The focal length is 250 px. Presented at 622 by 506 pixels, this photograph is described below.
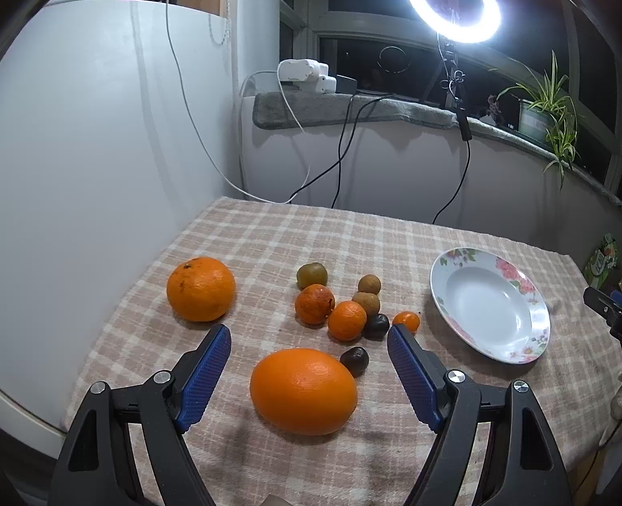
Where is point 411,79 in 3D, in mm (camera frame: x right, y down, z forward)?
(574, -999, 1071)

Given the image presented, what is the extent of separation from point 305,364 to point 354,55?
1469mm

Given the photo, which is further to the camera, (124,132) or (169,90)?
(169,90)

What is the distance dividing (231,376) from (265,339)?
49 mm

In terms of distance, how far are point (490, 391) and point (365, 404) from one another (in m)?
0.135

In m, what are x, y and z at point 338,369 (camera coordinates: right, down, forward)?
(0.018, 0.076, 0.148)

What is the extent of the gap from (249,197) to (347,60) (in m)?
1.056

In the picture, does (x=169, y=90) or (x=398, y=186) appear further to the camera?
(x=398, y=186)

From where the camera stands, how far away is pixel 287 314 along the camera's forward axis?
247 mm

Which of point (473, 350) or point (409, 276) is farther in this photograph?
point (409, 276)

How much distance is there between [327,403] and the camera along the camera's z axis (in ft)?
0.421

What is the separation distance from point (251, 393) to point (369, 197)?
0.498 meters

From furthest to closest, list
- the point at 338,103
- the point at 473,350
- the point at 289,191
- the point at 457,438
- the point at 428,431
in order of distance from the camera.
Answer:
the point at 289,191 → the point at 338,103 → the point at 473,350 → the point at 428,431 → the point at 457,438

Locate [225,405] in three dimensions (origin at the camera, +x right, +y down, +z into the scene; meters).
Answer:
(-0.070, 0.125, 0.165)

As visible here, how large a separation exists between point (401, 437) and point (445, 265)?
8.02 inches

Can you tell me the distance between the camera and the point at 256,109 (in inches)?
18.03

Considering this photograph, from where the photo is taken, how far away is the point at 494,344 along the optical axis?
7.92 inches

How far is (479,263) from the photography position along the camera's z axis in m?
0.280

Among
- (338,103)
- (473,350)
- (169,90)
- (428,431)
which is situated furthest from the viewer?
(338,103)

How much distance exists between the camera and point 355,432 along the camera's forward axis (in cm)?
15.1

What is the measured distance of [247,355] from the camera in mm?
206

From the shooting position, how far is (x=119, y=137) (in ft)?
0.679

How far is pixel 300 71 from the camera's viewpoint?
0.409 meters
